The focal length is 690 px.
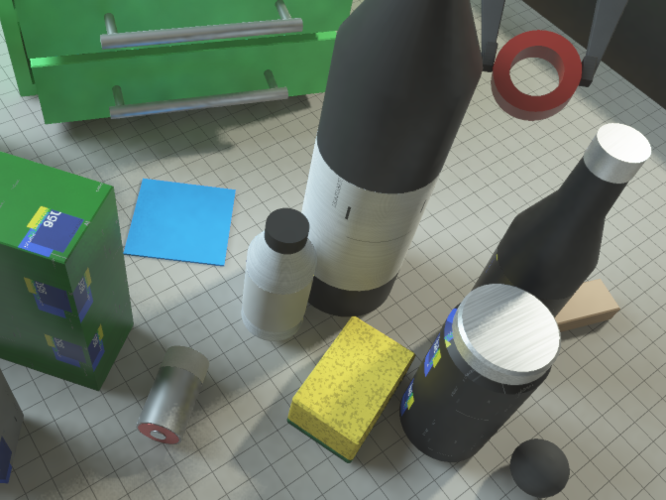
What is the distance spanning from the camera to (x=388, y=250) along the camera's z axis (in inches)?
19.68

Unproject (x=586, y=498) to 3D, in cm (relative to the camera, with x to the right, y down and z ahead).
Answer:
(18.2, 17.9, 51.1)

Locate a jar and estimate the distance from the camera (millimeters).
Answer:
[479, 371], 406 millimeters

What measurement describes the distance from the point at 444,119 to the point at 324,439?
0.237m

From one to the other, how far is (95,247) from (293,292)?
0.146m

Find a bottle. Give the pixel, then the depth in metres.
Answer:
(568, 222), 0.427 metres

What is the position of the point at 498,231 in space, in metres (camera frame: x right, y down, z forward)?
(0.152, -0.017, 0.649)

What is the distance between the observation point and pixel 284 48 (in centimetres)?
64.0

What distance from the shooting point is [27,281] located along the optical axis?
1.288ft

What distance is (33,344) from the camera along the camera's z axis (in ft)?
1.515

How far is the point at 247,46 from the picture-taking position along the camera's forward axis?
62.4 cm

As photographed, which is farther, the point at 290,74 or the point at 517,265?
the point at 290,74

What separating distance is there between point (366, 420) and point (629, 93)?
0.539 meters

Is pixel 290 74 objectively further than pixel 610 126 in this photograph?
Yes

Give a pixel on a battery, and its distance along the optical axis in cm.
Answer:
[172, 395], 47.0 cm

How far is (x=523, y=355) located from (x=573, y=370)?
193mm

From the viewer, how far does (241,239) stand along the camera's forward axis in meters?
0.597

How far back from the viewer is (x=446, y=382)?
0.433 metres

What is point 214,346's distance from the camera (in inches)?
20.99
